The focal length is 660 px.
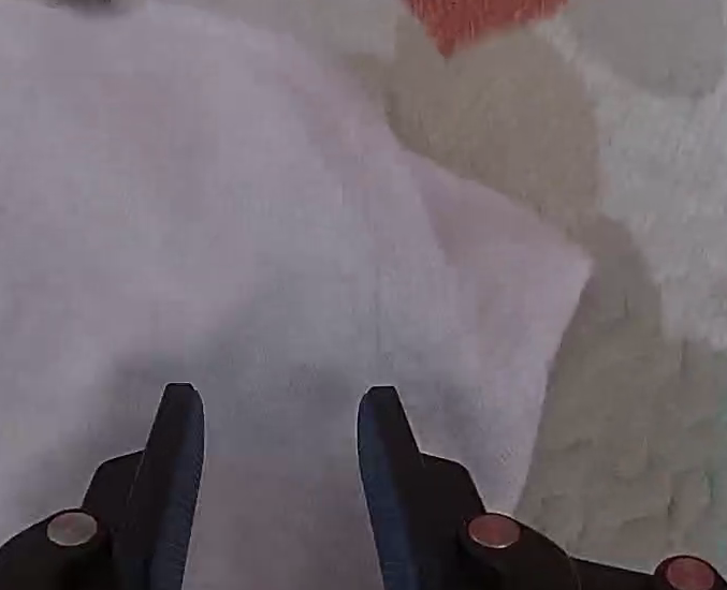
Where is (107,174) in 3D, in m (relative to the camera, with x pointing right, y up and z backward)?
(-0.066, 0.031, -0.159)

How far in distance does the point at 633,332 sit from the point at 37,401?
0.164 meters

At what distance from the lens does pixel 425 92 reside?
220 mm

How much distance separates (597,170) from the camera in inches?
8.31

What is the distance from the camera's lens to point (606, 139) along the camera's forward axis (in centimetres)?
21.6

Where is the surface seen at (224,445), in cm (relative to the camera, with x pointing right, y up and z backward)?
(-2.8, -3.2, -13.2)

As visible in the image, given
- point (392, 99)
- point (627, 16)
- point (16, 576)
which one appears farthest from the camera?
point (627, 16)

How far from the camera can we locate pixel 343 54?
0.743 feet

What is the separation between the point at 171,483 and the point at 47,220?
3.60 inches

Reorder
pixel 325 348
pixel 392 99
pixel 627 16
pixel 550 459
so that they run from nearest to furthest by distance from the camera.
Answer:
pixel 325 348
pixel 550 459
pixel 392 99
pixel 627 16

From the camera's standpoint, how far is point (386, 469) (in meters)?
0.095

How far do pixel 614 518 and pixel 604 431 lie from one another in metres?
0.025

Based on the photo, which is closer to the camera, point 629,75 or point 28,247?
point 28,247

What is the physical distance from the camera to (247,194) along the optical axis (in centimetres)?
16.2

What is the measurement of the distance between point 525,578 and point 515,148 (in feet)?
0.539

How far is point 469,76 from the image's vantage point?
0.224 metres

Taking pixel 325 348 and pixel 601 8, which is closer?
pixel 325 348

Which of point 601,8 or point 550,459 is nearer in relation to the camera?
point 550,459

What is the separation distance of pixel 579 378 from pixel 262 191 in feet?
0.338

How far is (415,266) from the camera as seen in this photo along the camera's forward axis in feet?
0.522

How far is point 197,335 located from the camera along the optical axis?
0.141 meters

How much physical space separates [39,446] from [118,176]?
0.072 metres

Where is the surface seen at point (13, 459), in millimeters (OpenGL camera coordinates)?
(-75, -38, -126)
